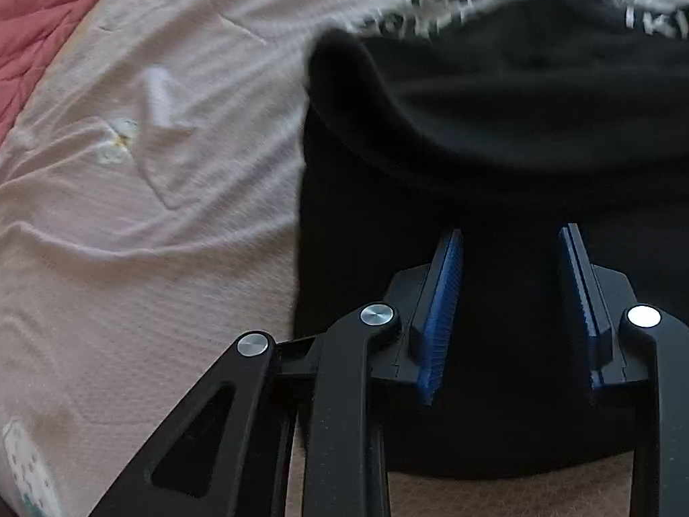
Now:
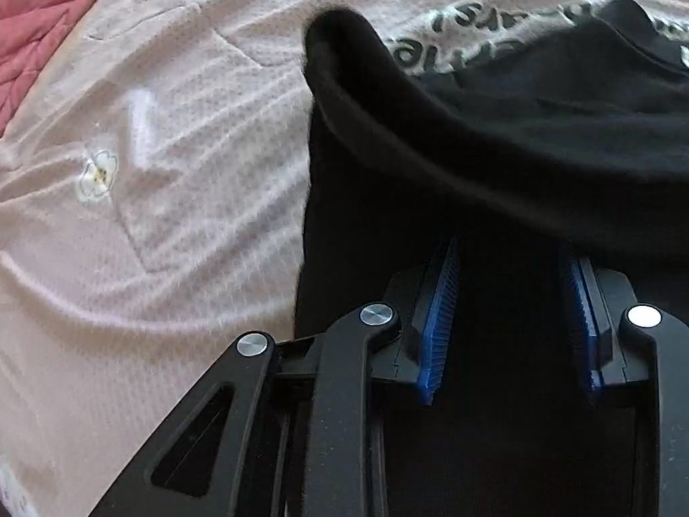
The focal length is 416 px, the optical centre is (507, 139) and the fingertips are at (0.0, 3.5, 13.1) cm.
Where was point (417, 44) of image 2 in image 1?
[398, 16]
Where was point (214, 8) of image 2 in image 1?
out of view
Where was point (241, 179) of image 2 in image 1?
[254, 125]
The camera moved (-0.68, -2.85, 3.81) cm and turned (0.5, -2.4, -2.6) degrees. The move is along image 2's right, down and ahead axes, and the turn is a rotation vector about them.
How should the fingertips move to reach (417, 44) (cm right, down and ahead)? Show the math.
Match in image 1: (398, 16)
Lens distortion: too large to triangulate
Depth ≈ 21.2 cm
Right of the camera ≈ -4.8 cm
Down from the camera ≈ -5.0 cm
Offset = (right, down, depth) − fingertips = (-4.8, -5.0, 21.2) − (0.0, 3.5, 13.1) = (-4.8, -8.5, 8.1) cm
Would closing now pinch that exact spot? no
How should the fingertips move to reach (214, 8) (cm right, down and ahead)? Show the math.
Match in image 1: out of view, so can't triangulate
Depth ≈ 21.9 cm
Right of the camera ≈ -19.9 cm
Down from the camera ≈ -8.9 cm
Offset = (right, down, depth) − fingertips = (-19.9, -8.9, 21.9) − (0.0, 3.5, 13.1) = (-19.9, -12.4, 8.8) cm
Would closing now pinch that exact spot? no
